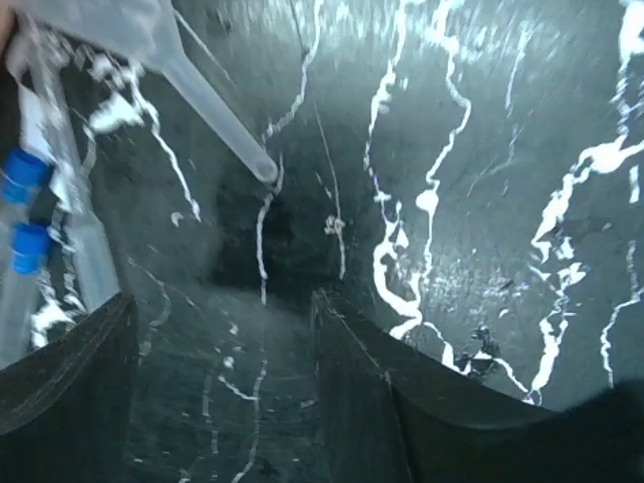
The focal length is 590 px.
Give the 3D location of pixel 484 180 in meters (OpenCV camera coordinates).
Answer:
(0.052, -0.020, 0.205)

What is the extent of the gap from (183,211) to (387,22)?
0.09 m

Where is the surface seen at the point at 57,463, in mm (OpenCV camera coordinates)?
(-35, 30, 75)

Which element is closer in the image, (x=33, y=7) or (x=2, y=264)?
(x=33, y=7)

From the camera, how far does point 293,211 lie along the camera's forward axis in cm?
20.8

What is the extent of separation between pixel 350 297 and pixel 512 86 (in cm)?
8.8

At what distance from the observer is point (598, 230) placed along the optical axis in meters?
0.21

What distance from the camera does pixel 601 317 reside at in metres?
0.21

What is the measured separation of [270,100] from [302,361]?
0.10 meters

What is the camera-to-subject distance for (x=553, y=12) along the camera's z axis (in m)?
0.19

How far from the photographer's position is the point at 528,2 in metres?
0.19

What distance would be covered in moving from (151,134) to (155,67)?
0.076 ft

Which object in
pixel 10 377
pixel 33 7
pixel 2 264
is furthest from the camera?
pixel 2 264

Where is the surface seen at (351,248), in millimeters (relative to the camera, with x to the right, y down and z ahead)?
(10, 2, 211)

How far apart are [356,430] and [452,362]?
12.9 cm

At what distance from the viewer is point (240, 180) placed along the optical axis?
0.676 feet

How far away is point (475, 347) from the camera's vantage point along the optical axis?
0.715 feet

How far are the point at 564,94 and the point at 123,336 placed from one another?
15.5 cm

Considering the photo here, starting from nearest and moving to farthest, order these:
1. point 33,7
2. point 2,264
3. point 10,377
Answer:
point 10,377 < point 33,7 < point 2,264

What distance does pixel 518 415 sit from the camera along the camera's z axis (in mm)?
74

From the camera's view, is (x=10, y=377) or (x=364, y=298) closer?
(x=10, y=377)

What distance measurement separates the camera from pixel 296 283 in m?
0.21

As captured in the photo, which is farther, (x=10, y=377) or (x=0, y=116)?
(x=0, y=116)
